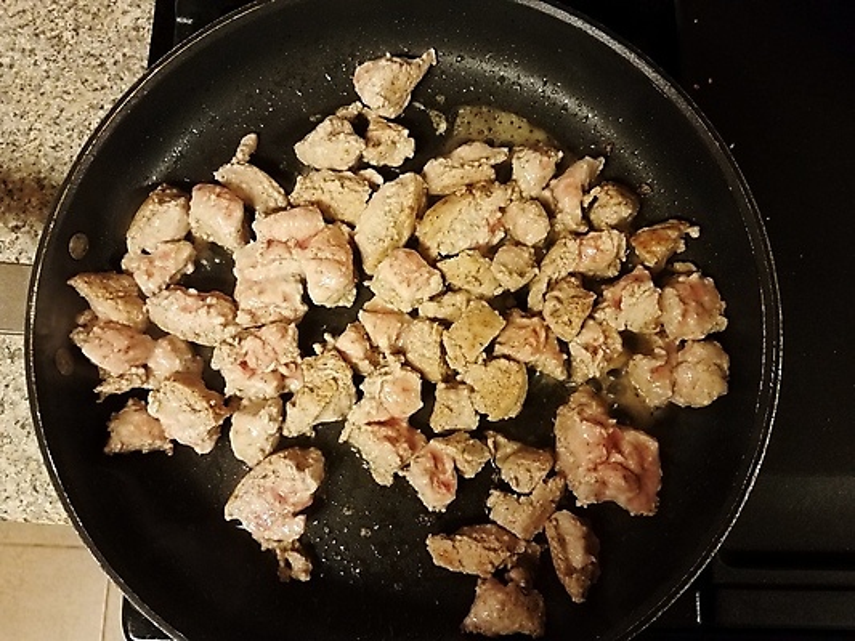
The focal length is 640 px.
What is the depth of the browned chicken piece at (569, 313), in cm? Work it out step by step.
Edges: (593, 291), (555, 334)
True span ~ 2.6 cm
Span in the image = sqrt((593 - 555)**2 + (334 - 291)**2) = 57 px
Distance from the camera = focal length * true span / span in the image = 640 * 2.6 / 57 = 29.2 cm
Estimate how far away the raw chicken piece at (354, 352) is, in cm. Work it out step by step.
Edges: (343, 330), (375, 369)
True span ~ 2.3 cm
Span in the image = sqrt((375 - 343)**2 + (369 - 330)**2) = 50 px
Distance from the camera = focal length * true span / span in the image = 640 * 2.3 / 50 = 29.4 cm
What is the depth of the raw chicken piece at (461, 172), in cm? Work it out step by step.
Edges: (423, 179), (509, 151)
True span ~ 4.3 cm
Span in the image = sqrt((509 - 423)**2 + (179 - 151)**2) = 90 px
Distance from the camera = focal length * true span / span in the image = 640 * 4.3 / 90 = 30.6 cm
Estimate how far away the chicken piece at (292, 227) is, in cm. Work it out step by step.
Edges: (256, 237), (323, 218)
True span ~ 3.3 cm
Span in the image = sqrt((323 - 256)**2 + (237 - 218)**2) = 70 px
Distance from the camera = focal length * true span / span in the image = 640 * 3.3 / 70 = 30.2 cm
